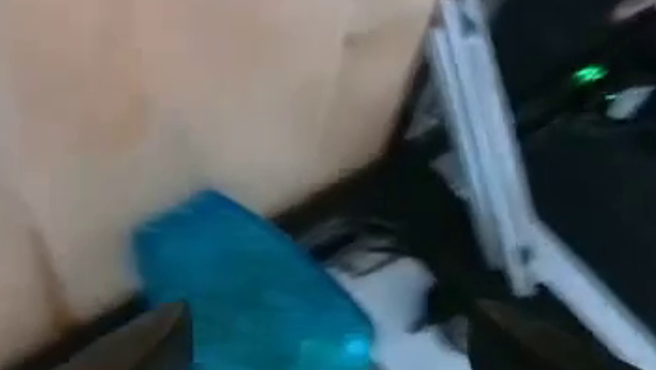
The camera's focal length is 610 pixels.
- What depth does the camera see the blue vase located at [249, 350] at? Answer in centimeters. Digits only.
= 21.6
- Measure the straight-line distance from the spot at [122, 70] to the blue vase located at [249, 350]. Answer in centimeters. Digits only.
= 10.7
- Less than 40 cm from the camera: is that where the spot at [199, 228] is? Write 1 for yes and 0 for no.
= 1
